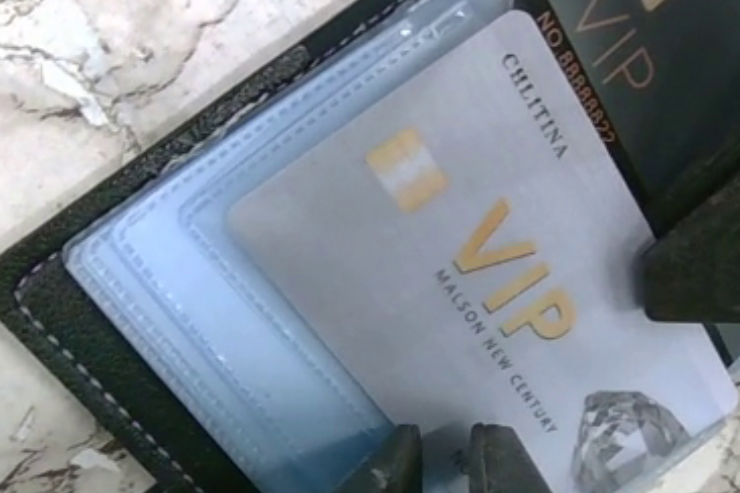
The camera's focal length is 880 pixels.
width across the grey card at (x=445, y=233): 5.5 cm
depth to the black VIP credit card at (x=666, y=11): 15.0 cm
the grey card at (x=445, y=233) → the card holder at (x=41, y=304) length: 6.0 cm
